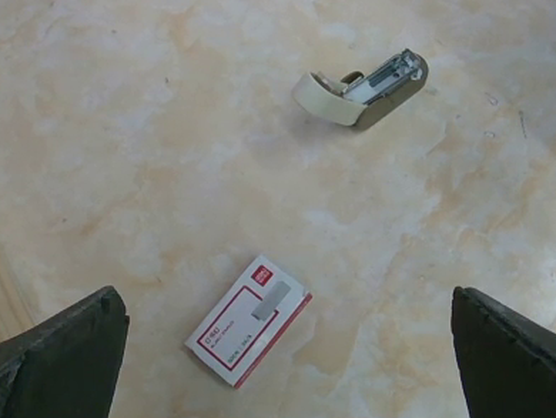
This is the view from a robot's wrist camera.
Quick question, how long is the red-and-white box near (x=267, y=298)? Report lengths in millimeters. Tell me briefly.
Tip to tip, the red-and-white box near (x=267, y=298) measures about 68 mm.

please estimate depth for the red-and-white box near (x=267, y=298)
Report lengths in millimeters. Tell me briefly.
The distance between the lens and the red-and-white box near (x=267, y=298) is 319 mm.

Quick check: width of the red-and-white box near (x=267, y=298)? Report lengths in millimeters. Tell me briefly.
The width of the red-and-white box near (x=267, y=298) is 39 mm.

